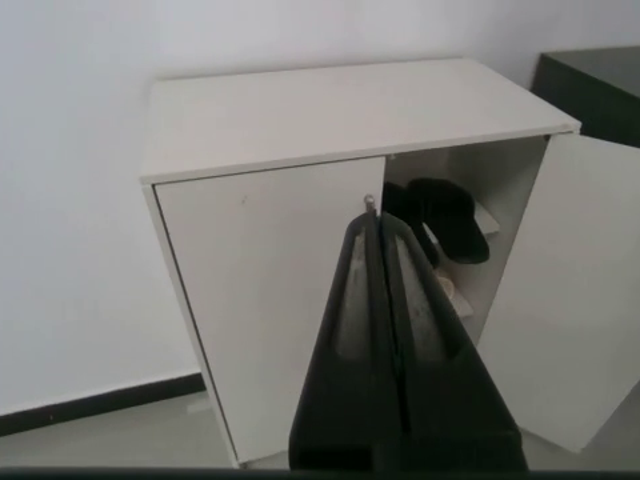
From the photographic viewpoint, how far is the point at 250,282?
21.63 inches

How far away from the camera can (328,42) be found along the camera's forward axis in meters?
0.69

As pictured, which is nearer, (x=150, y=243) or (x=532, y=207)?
(x=532, y=207)

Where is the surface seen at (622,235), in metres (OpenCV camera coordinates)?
(0.418, -0.006, 0.581)

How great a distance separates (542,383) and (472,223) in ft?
1.17

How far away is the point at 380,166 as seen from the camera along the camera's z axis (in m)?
0.49

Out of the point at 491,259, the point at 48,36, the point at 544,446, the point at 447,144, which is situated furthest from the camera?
the point at 544,446

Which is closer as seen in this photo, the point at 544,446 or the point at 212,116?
the point at 212,116

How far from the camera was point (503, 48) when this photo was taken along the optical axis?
761mm

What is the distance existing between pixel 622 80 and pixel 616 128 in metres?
0.08

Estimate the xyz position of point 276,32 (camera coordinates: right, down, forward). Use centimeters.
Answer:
(-6.5, -31.1, 66.3)

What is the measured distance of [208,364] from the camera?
2.032 feet

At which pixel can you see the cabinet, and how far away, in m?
(344, 114), 0.551 m

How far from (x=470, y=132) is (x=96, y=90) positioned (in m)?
0.53

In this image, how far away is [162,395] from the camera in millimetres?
1096

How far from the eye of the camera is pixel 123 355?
0.99m

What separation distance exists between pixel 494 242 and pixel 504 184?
0.11 metres

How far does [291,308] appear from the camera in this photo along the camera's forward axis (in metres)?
0.60
